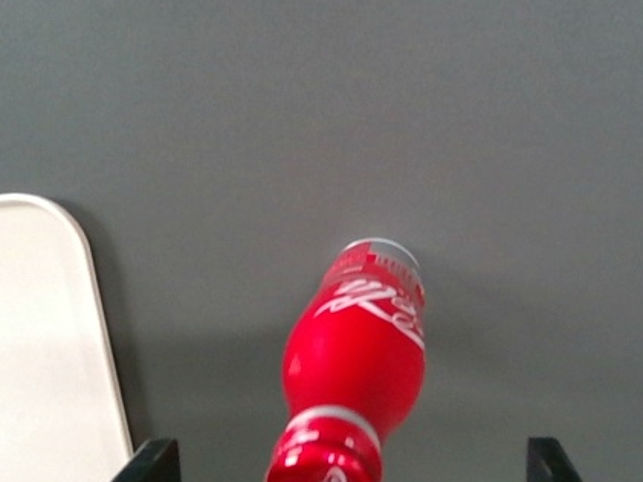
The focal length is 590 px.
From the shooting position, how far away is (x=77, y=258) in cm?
33.5

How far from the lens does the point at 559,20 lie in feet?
0.907

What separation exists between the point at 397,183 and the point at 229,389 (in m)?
0.151

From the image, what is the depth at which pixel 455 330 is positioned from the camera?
0.315 m

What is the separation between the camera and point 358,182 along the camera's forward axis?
306 millimetres

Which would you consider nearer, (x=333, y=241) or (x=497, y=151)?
(x=497, y=151)

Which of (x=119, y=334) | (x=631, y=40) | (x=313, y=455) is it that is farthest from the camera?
(x=119, y=334)

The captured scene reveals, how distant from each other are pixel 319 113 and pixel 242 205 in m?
0.063

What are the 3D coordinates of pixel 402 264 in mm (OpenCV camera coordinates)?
(40, 11, 284)

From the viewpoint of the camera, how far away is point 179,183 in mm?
320

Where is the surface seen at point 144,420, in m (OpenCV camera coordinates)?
(-0.102, 0.104, 0.352)

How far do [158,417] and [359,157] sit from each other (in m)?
0.190

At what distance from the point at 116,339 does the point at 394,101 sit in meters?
0.203

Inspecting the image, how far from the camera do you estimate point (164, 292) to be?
33.4cm

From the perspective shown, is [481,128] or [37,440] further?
[37,440]

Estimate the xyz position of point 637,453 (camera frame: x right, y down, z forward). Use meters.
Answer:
(0.179, 0.121, 0.315)

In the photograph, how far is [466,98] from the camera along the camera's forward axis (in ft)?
0.952

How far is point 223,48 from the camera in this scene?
30.2 cm

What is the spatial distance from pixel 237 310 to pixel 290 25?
15.3 centimetres

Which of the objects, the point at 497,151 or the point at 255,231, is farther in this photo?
the point at 255,231

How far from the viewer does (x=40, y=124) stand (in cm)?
32.4

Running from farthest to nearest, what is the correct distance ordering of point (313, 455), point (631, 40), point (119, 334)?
point (119, 334), point (631, 40), point (313, 455)

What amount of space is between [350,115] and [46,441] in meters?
0.260
